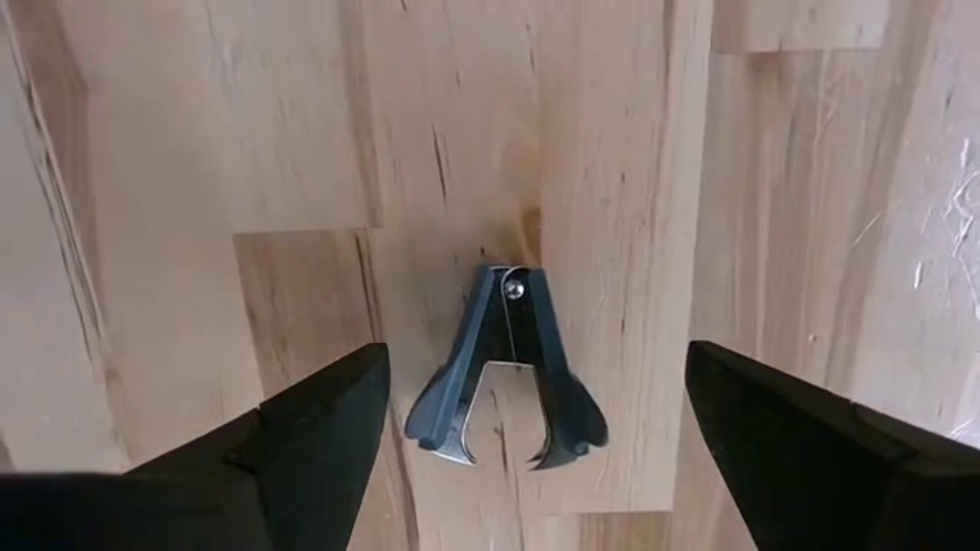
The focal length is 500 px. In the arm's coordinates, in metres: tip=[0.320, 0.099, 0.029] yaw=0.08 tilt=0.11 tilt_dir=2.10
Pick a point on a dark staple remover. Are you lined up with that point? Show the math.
Dark staple remover: at (509, 326)
Where the gripper would land: (540, 318)
Gap right in the picture: about -0.008 m
Gap up in the picture: about -0.002 m
Picture right, in the arm's axes = (cos(yaw), sin(yaw)) = (cos(0.08), sin(0.08)) = (0.997, 0.080)
Picture up, in the arm's axes = (-sin(yaw), cos(yaw)) = (-0.080, 0.997)
Move = gap right * picture right + gap up * picture up = -0.008 * (0.997, 0.080) + (-0.002) * (-0.080, 0.997) = (-0.008, -0.003) m
Goal = tip + move = (0.320, 0.099) + (-0.008, -0.003) = (0.312, 0.096) m
Length of the move = sqrt((-0.008)^2 + (-0.003)^2) = 0.009 m
Lined up (within 0.02 m)? 0.009 < 0.02, so yes
